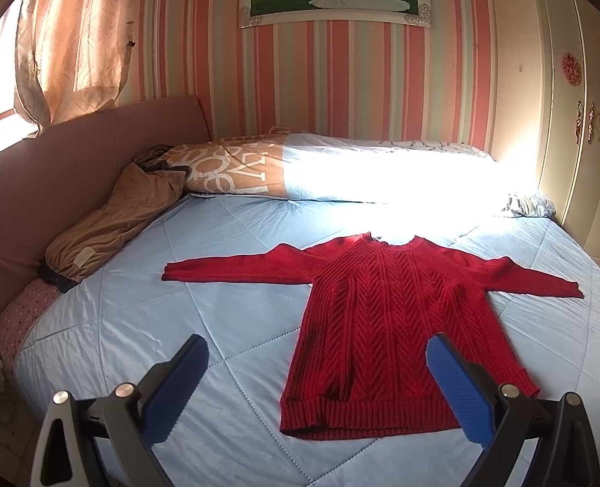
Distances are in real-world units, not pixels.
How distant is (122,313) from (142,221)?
51.5 cm

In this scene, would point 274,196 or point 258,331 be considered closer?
point 258,331

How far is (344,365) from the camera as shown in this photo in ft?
1.246

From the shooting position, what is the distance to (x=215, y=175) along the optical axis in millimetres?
1056

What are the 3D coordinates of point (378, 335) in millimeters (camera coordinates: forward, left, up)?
(431, -138, -162)

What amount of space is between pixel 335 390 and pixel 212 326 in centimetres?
26.4

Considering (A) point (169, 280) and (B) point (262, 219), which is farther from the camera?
(B) point (262, 219)

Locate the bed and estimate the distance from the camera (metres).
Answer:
(238, 469), 0.252 metres

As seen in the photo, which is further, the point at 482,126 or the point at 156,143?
the point at 482,126

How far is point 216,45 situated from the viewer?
5.046ft

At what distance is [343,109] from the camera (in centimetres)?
168.0

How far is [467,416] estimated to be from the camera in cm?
6.3

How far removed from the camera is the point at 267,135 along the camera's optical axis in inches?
61.18

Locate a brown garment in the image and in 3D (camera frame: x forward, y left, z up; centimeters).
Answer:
[113,228], at (80.8, 69.2, 6.3)

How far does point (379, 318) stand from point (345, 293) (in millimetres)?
94

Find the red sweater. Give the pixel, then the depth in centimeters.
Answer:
[397,332], 43.8 centimeters

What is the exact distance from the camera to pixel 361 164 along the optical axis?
3.236 ft

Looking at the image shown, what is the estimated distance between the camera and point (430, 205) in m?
0.927

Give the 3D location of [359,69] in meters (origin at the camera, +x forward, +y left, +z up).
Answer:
(1.504, -0.386, 1.204)

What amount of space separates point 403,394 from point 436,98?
1.882 meters

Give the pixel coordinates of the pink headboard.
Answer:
[79, 155]
